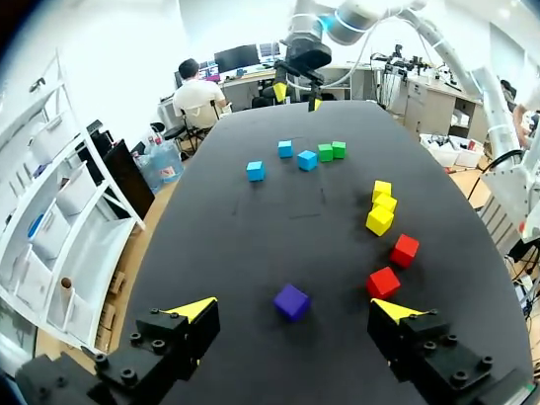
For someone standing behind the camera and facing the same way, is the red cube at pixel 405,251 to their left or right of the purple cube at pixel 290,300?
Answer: right
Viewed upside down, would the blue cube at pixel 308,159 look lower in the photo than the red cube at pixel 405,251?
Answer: yes
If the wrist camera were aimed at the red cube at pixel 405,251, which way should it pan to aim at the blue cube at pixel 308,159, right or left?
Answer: left
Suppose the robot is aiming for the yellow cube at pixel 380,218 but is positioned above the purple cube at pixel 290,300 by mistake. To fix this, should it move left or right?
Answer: right
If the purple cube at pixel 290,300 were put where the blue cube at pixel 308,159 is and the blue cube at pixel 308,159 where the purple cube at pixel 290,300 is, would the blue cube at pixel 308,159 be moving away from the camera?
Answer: no
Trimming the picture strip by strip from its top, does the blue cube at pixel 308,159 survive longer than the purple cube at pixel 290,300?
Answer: no
